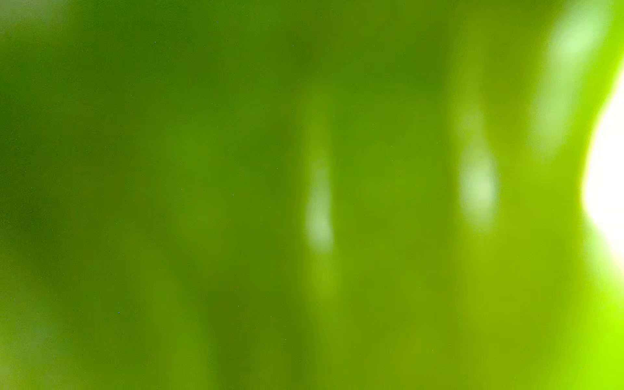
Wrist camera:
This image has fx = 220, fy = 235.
Measured from the camera, pixel column 288, row 359 is 0.016 metres away.
Measured from the camera, pixel column 343, row 321 is 0.017 metres away.
Measured from the camera, pixel column 251, row 370 is 0.016 metres away.
Measured from the camera, pixel column 267, row 338 is 0.016 metres away.
Measured from the camera, pixel column 271, row 355 is 0.016 metres away.
